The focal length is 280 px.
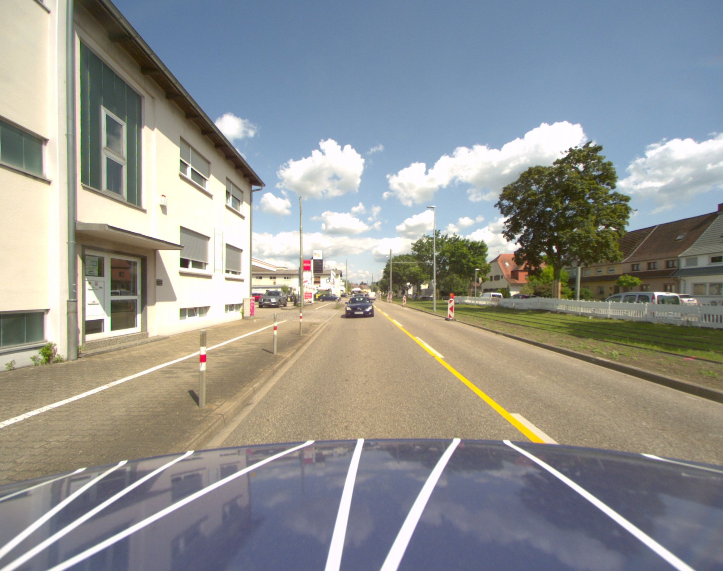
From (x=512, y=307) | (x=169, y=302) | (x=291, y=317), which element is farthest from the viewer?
(x=512, y=307)

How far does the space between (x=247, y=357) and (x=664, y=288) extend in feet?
142

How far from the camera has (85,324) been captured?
6.30m

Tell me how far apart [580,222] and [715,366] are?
1671 centimetres

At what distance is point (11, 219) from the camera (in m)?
4.85

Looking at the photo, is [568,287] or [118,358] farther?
[568,287]

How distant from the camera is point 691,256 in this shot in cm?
2862

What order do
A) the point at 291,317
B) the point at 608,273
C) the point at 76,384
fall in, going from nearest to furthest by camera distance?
1. the point at 76,384
2. the point at 291,317
3. the point at 608,273

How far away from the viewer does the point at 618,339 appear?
33.0ft

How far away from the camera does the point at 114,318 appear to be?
7.95 metres

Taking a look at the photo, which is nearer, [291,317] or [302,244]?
[291,317]

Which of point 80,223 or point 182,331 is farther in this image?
point 182,331

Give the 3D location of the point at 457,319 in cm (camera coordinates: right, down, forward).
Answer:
(591, 211, 1750)

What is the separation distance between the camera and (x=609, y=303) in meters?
16.8

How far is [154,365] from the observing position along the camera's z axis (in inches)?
233

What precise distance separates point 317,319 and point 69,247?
40.9 ft

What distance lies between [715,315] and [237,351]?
18622 millimetres

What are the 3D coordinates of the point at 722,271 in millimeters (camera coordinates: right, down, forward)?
(32574, -1180, 25719)

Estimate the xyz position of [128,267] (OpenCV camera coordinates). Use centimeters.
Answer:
(-664, -50, 809)

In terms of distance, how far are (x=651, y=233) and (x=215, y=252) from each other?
4933 cm

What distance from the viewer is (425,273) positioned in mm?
70256

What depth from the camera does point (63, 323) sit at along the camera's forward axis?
5.39 metres

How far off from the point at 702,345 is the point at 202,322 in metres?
17.3
